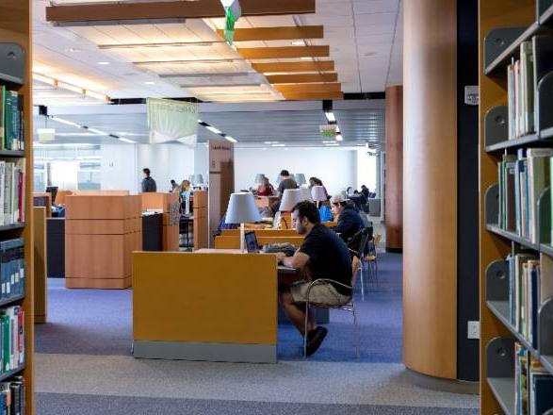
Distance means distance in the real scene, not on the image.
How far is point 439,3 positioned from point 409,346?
7.66 feet

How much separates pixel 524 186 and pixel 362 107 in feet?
44.9

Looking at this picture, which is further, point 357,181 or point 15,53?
point 357,181

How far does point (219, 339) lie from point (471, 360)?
74.5 inches

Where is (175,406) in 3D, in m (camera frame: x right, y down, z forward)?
(-0.62, 1.23, 4.33)

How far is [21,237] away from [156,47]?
5.30 metres

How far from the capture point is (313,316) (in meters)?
5.99

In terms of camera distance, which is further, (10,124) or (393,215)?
(393,215)

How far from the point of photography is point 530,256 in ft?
8.64

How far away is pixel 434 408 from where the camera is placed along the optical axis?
4347mm

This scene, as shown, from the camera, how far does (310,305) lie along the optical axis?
5744 millimetres

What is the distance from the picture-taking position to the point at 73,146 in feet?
99.5

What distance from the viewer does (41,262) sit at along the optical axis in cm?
708

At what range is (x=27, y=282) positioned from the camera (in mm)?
3331

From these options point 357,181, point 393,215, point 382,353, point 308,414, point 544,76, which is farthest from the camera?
point 357,181

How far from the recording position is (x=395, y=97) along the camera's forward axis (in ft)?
43.7

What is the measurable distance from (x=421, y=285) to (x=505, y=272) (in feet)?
5.69

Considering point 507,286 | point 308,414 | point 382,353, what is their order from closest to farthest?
point 507,286, point 308,414, point 382,353

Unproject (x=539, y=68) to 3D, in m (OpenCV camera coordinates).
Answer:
(0.84, -0.44, 2.25)

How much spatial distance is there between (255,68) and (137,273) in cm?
565

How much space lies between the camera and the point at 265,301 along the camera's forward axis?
213 inches

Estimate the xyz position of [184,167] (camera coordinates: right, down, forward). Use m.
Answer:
(-4.20, -1.82, 31.87)
